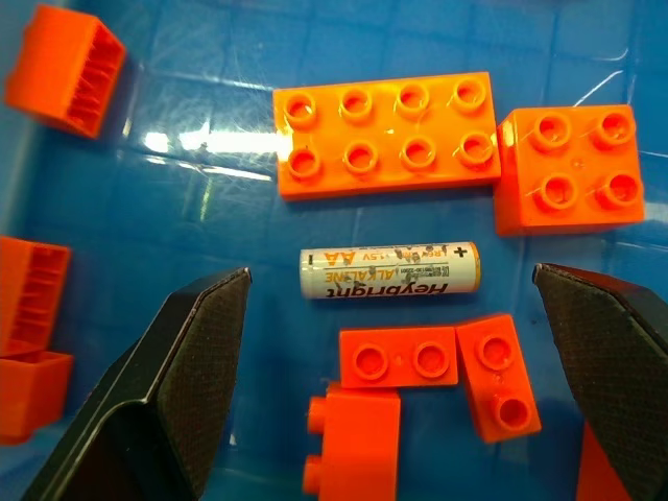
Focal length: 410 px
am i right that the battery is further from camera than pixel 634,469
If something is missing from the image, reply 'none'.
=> yep
